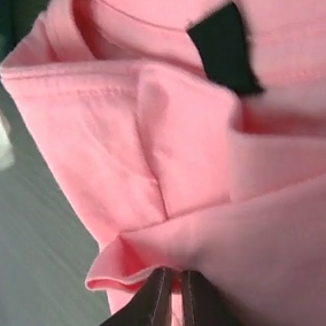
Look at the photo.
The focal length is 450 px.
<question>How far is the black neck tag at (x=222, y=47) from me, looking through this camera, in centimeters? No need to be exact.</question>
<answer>about 11cm</answer>
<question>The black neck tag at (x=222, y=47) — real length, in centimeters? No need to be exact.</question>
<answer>about 2cm</answer>
